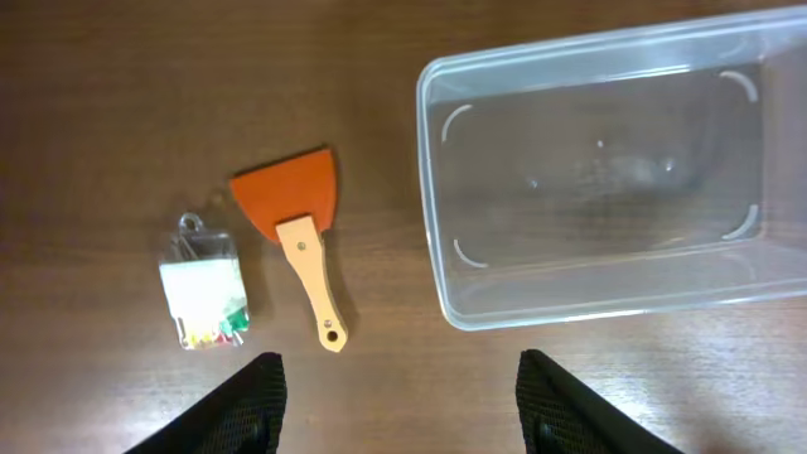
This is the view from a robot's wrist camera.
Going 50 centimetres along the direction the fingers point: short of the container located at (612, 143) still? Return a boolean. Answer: false
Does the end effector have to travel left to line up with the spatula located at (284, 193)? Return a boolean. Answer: true
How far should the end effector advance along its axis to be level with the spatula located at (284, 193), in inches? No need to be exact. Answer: approx. 11 inches
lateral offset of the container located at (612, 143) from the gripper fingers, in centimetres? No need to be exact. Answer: right 18 centimetres
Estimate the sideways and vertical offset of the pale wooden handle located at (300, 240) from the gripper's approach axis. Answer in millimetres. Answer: left 94 millimetres / down 99 millimetres
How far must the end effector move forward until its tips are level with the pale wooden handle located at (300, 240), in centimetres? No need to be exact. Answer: approx. 25 centimetres
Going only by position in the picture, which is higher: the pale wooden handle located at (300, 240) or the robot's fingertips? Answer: the pale wooden handle located at (300, 240)
